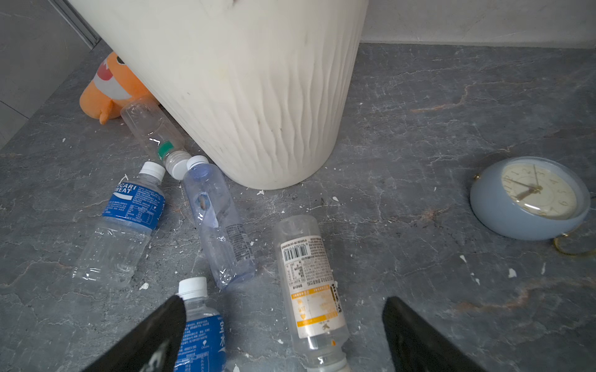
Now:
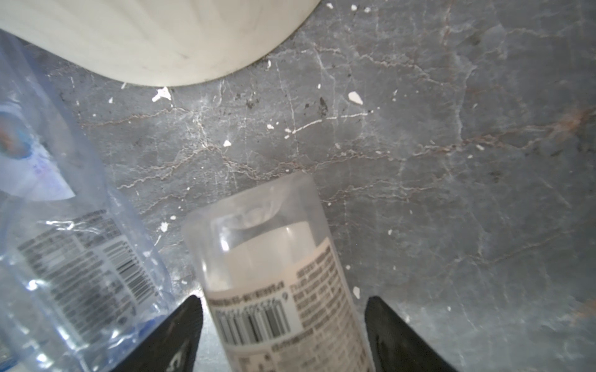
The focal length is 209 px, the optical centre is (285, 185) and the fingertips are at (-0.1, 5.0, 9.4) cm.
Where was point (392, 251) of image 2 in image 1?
[352, 264]
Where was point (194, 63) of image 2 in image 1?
[277, 183]
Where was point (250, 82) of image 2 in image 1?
[294, 190]
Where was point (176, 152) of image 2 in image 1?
[262, 213]
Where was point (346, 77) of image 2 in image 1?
[331, 191]
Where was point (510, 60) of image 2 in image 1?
[398, 189]
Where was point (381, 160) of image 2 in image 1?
[346, 223]
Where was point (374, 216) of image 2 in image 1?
[344, 247]
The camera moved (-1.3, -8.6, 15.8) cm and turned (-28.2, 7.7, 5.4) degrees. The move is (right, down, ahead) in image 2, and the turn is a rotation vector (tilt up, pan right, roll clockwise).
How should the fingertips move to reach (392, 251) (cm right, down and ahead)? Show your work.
In image 1: (352, 264)
Lens distortion: small, but non-square pixels can throw off triangulation
Depth by eye ≈ 12.1 cm
Right of the camera ≈ 6.2 cm
Down from the camera ≈ 3.6 cm
Offset = (right, down, depth) - fingertips = (6.2, 3.6, 12.1) - (-0.1, 5.0, 9.4) = (6.3, -1.4, 2.7) cm
Between the fingers? no
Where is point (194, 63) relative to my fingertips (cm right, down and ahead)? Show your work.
In image 1: (277, 183)
Lens distortion: small
Without the rotation = (277, 183) rotated by (28.2, -7.7, -5.4) degrees = (239, 72)
Disparity in x = 239 - 194 = 45 px
Pixels from centre = 239 - 285 = -46 px
Depth = (focal length * move right - pixels from centre * move ahead) / disparity = (209 * (-1.3) - (-46) * 15.8) / 45 = (-271.7 - (-726.8)) / 45 = 455.1 / 45 = 10.1 cm
Right of the camera ≈ -4.4 cm
Down from the camera ≈ -5.6 cm
Offset = (right, down, depth) - fingertips = (-4.4, -5.6, 10.1) - (-0.1, 5.0, 9.4) = (-4.3, -10.6, 0.7) cm
Between the fingers? no
